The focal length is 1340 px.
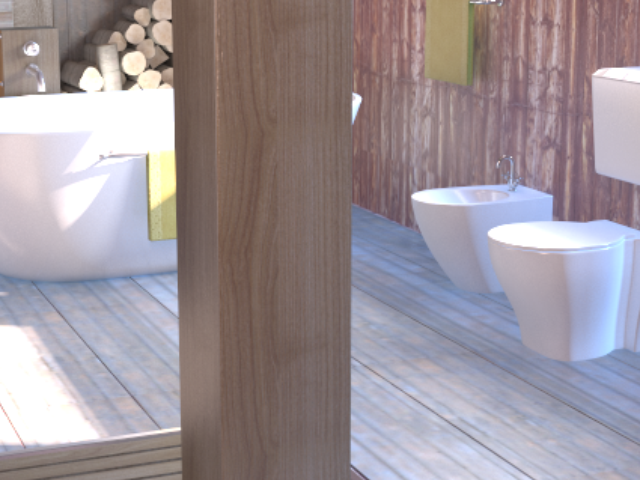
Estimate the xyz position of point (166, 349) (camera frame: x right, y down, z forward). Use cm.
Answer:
(-52, 37, 449)

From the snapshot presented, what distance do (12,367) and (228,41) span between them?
91.0 inches

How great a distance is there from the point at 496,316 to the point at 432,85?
1.47 m

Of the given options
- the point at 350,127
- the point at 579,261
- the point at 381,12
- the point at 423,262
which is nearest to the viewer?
the point at 350,127

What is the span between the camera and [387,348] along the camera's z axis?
14.9 feet

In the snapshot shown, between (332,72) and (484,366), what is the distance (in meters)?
2.17

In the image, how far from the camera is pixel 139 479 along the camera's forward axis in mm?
3424

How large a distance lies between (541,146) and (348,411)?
2924mm

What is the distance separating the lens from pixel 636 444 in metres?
3.73

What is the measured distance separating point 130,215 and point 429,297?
120 centimetres

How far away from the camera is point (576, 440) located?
148 inches

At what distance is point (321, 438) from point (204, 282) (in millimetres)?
367

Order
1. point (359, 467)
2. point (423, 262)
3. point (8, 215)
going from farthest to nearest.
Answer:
point (423, 262) > point (8, 215) > point (359, 467)

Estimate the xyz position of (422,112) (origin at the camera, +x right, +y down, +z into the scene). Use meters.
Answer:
(0.46, -0.58, 6.13)

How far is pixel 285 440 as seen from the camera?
8.13 feet

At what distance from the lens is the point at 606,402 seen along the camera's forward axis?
405cm

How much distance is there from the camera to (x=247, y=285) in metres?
2.38

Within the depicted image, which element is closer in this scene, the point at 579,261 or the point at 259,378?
the point at 259,378

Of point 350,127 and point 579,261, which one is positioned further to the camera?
point 579,261

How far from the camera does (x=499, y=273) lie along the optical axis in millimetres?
4422

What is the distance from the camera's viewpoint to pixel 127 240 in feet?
17.3

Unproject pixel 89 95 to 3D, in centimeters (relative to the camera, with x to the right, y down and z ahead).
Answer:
(-107, -67, 613)

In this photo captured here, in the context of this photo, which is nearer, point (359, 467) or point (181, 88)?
point (181, 88)
